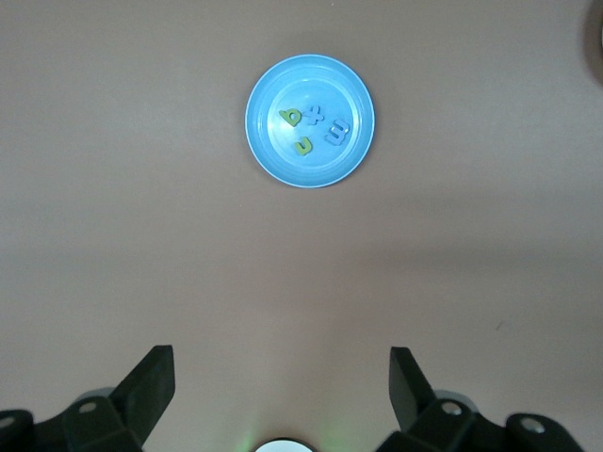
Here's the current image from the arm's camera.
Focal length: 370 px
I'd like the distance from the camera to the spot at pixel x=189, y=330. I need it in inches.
Roughly 26.2 inches
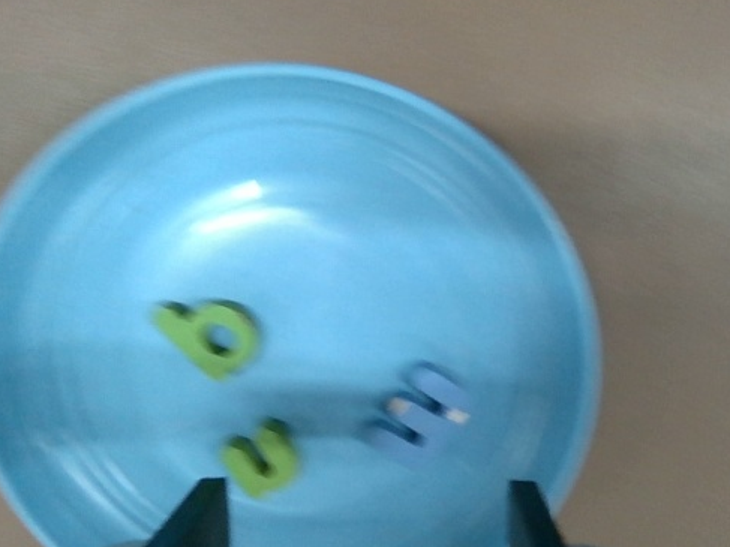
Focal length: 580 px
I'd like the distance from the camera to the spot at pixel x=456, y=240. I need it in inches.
Roughly 7.6 inches
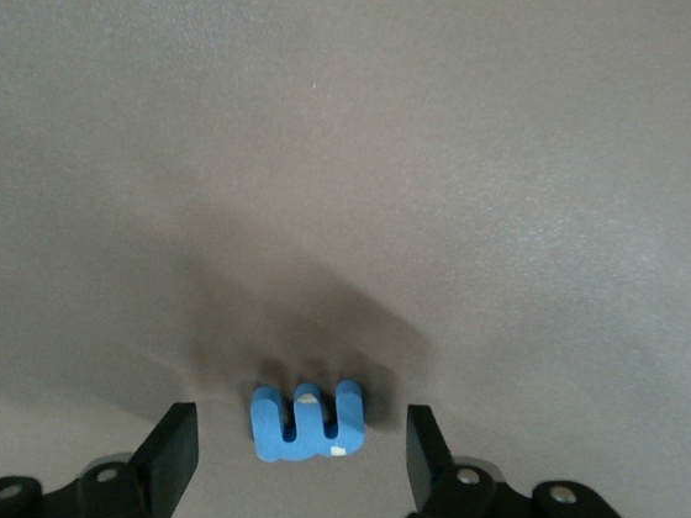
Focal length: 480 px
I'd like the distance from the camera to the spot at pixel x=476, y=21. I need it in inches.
Roughly 5.1 inches
